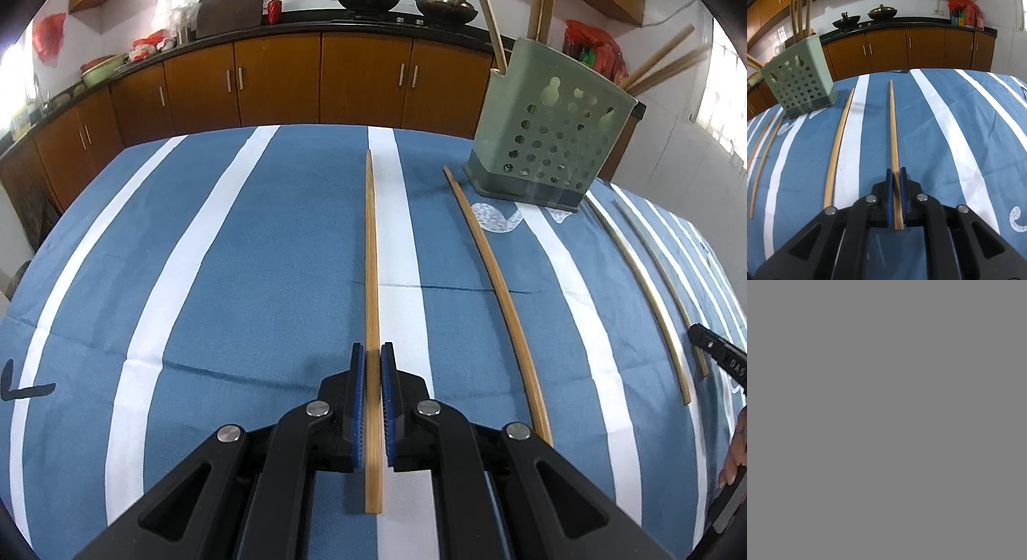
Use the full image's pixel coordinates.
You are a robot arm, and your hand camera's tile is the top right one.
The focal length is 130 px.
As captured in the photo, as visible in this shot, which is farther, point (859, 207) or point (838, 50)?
point (838, 50)

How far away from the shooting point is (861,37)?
0.94 meters

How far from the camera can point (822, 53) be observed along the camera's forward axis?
18.8cm

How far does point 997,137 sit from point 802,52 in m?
0.33

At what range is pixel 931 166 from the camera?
0.425 ft

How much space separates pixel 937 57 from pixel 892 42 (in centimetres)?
49.9

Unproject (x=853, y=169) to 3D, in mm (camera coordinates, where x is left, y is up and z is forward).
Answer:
(37, -33, 142)

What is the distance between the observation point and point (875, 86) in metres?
0.26

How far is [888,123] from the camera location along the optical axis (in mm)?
181

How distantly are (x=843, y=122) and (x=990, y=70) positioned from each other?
1985 mm

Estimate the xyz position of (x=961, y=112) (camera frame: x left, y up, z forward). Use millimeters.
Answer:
(-113, 42, 176)

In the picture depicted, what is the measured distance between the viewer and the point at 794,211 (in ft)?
0.37

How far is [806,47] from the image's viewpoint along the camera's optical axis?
14.1cm

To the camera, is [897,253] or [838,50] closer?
[897,253]

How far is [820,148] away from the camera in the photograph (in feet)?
0.56

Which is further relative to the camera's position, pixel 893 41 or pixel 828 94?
pixel 893 41

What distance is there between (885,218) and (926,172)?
74 millimetres
